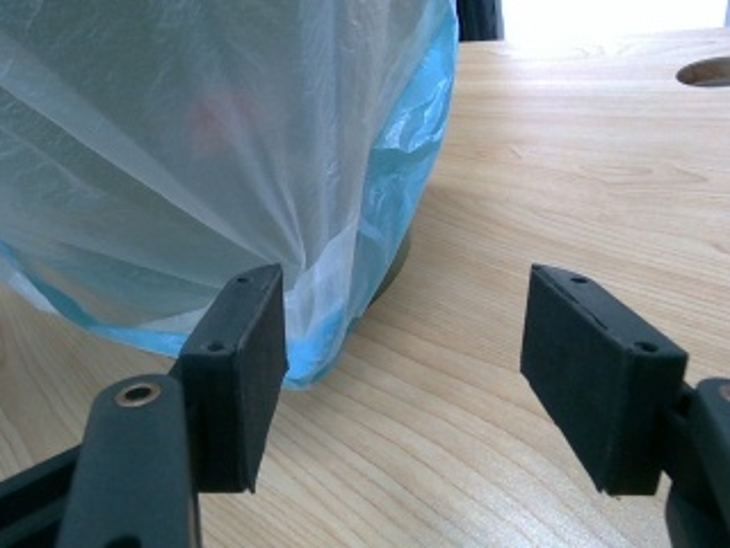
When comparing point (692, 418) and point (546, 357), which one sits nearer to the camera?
point (692, 418)

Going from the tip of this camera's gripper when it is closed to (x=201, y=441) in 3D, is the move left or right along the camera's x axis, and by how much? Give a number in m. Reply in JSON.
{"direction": "left", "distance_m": 0.032}

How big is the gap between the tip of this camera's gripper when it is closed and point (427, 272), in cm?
13.6

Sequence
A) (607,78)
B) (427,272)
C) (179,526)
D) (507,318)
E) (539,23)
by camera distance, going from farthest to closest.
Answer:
(539,23), (607,78), (427,272), (507,318), (179,526)

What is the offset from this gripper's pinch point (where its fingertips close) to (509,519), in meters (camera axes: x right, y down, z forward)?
(0.035, 0.066, 0.034)

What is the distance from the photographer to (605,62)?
38.5 cm

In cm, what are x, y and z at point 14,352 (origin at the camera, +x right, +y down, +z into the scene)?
(-21.1, 4.7, 29.5)

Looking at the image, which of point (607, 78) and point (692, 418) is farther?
point (607, 78)

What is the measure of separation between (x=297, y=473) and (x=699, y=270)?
0.578ft

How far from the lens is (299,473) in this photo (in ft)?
0.584

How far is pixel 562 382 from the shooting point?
0.088 metres

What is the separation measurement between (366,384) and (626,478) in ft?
0.440

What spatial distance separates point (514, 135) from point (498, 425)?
0.729 ft

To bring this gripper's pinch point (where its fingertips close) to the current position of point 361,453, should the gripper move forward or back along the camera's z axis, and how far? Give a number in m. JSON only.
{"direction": "forward", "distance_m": 0.065}

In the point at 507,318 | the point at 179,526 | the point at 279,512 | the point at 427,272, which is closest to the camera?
the point at 179,526

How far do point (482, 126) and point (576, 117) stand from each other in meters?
0.062

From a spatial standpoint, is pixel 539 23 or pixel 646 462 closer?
pixel 646 462

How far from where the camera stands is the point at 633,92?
1.090 feet

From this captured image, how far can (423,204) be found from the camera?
296mm

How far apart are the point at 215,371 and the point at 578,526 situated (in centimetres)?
12.2

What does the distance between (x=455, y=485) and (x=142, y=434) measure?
125mm

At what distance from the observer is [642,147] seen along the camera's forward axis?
0.279 metres

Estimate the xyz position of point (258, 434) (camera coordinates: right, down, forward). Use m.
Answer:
(-0.017, 0.026, 0.081)

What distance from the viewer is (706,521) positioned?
63 millimetres

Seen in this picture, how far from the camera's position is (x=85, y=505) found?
4.9 cm

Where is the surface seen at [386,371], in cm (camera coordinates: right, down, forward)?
(0.9, 4.0, 20.4)

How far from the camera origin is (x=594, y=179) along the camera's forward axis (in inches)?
10.55
